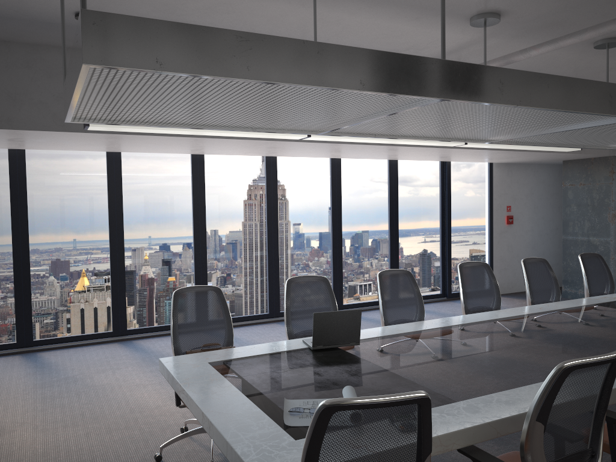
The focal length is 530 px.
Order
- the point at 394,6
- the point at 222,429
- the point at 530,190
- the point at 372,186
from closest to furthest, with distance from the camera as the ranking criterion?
the point at 222,429 < the point at 394,6 < the point at 372,186 < the point at 530,190

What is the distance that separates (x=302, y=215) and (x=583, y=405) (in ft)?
20.9

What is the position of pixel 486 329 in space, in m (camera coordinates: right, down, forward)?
(1.46, 0.81, 4.35)

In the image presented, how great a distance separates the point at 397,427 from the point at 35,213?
627 centimetres

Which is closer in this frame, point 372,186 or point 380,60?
point 380,60

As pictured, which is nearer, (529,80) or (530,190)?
(529,80)

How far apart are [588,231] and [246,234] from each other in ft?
19.8

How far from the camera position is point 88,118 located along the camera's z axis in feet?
10.1

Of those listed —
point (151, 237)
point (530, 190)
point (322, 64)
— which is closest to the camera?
point (322, 64)

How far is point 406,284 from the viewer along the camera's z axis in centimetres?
505

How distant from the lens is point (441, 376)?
3192 mm

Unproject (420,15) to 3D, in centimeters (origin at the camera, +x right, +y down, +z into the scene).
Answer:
(94, -179, 445)

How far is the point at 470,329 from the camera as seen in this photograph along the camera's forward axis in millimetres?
4365

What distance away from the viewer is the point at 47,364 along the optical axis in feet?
20.4

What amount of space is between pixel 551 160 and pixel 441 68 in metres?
8.22

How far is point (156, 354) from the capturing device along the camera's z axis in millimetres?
6569

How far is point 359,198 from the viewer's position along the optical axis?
899 centimetres

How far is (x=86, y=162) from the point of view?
705 cm

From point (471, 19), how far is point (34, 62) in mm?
3989

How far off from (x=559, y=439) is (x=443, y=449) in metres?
0.51

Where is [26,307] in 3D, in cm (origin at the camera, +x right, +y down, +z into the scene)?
(-357, 97, 677)

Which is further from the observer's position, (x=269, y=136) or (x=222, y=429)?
(x=269, y=136)

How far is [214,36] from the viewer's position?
6.85 feet
